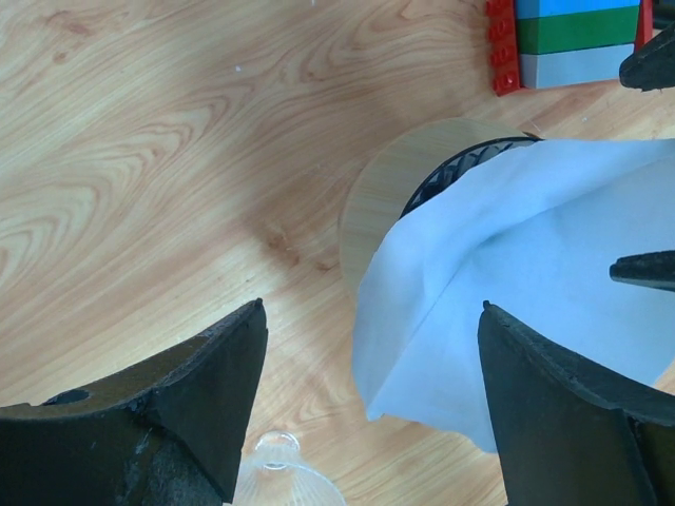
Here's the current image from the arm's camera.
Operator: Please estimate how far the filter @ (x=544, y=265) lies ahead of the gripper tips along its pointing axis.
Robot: 1.3 cm
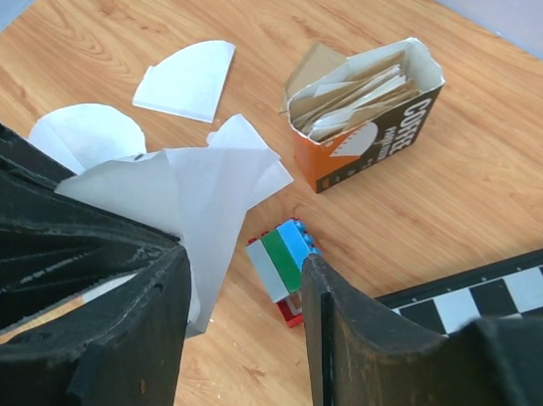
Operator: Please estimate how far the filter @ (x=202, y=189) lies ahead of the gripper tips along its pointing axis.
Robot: 1.8 cm
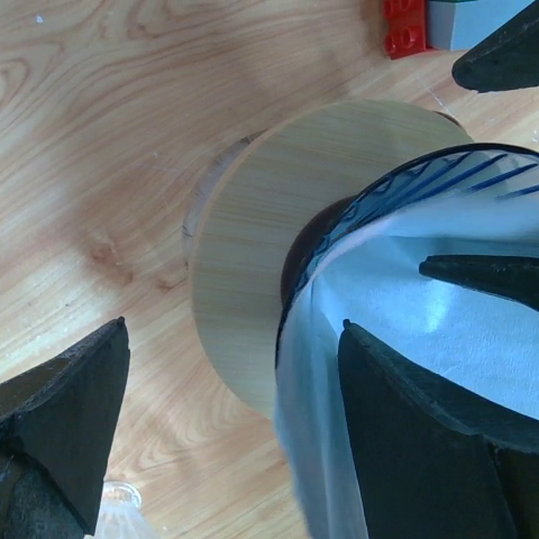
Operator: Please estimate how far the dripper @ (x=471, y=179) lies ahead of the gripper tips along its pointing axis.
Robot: 0.9 cm
